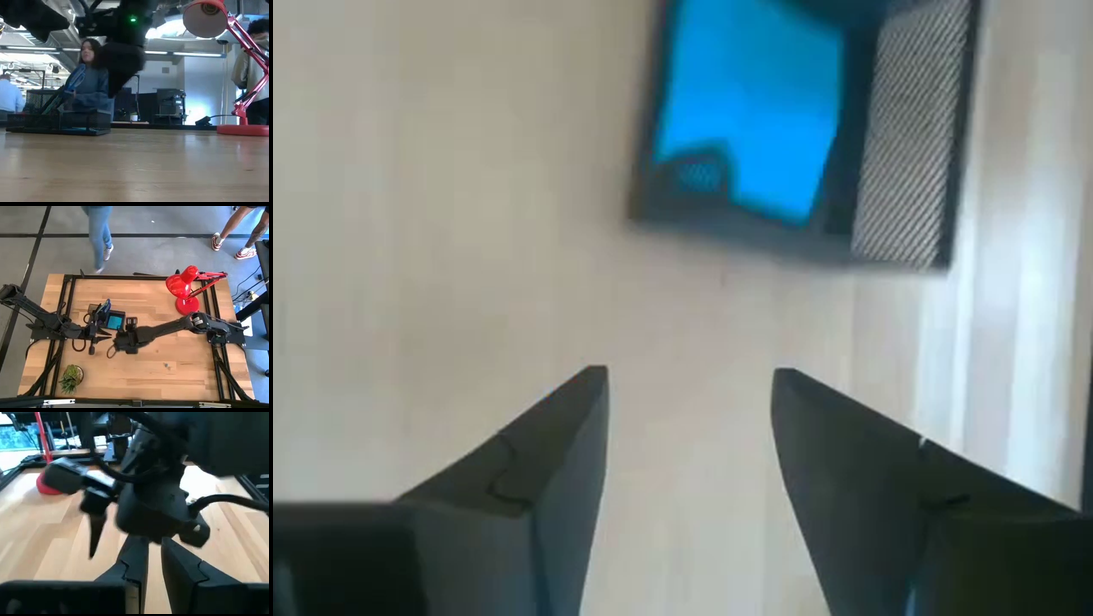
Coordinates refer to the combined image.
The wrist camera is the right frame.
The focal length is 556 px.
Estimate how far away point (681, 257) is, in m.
0.201
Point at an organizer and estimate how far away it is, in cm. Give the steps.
Position in the image: (902, 163)
Edge pixels: (646, 106), (966, 138)
Apparent span = sqrt((966 - 646)^2 + (138 - 106)^2) = 322 px
Real span: about 11.3 cm
Depth = focal length * real span / apparent span = 556 * 11.3 / 322 = 19.5 cm
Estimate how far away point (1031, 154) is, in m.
0.317
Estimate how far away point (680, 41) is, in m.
0.190
